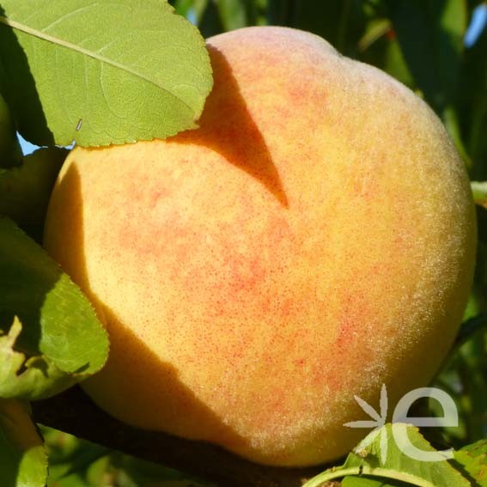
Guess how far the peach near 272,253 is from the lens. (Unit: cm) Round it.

20 centimetres

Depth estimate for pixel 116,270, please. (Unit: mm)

206 millimetres

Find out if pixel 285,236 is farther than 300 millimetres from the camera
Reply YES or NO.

NO

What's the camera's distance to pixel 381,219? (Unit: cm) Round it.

21 centimetres

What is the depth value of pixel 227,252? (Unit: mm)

202 millimetres

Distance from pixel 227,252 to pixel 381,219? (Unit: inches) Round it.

1 inch

